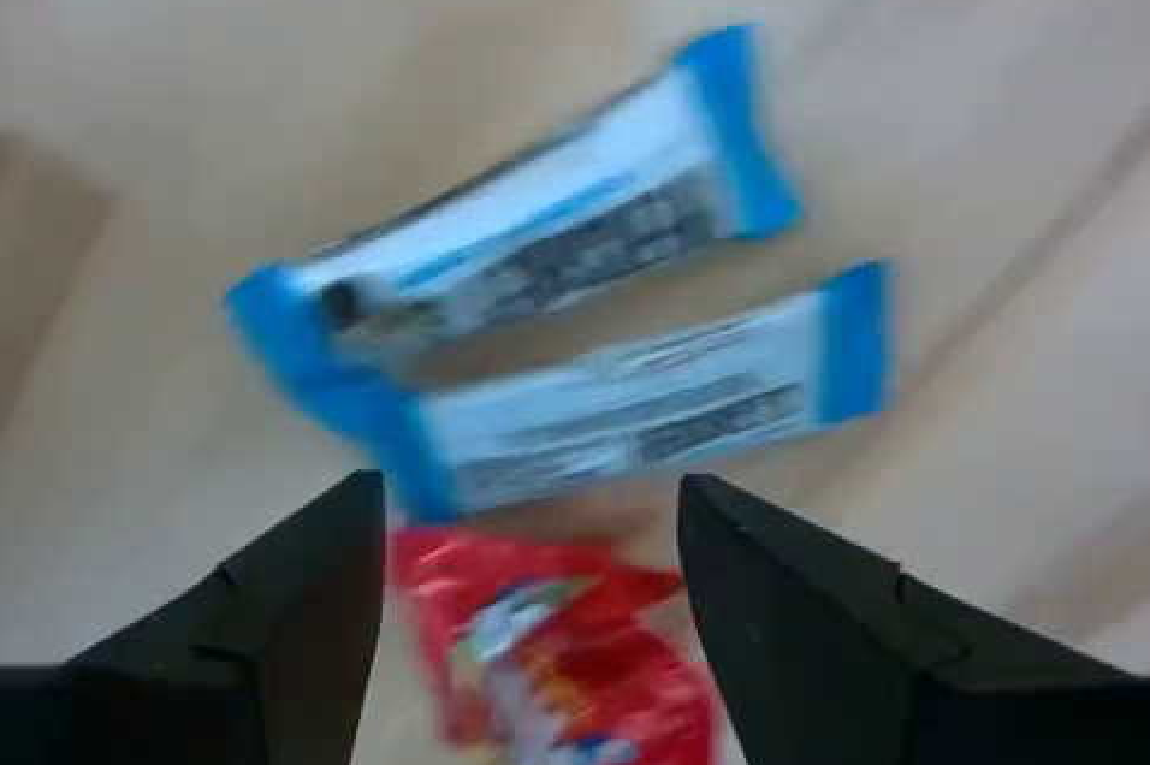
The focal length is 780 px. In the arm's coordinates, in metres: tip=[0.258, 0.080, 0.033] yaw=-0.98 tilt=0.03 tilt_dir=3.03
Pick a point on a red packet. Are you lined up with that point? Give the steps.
Red packet: at (559, 667)
Going straight down, the gripper lands at: (525, 418)
Offset right in the image: about 0.008 m
Offset up in the image: about -0.050 m
Image right, in the arm's axes = (cos(yaw), sin(yaw)) = (cos(-0.98), sin(-0.98)) = (0.557, -0.830)
Image up, in the arm's axes = (-sin(yaw), cos(yaw)) = (0.830, 0.557)
Move = offset right * image right + offset up * image up = 0.008 * (0.557, -0.830) + (-0.050) * (0.830, 0.557) = (-0.037, -0.034) m
New position = tip + move = (0.258, 0.080) + (-0.037, -0.034) = (0.221, 0.046) m
Distance to move = sqrt((-0.037)^2 + (-0.034)^2) = 0.050 m
Lined up (within 0.02 m)? 0.050 >= 0.02, so no
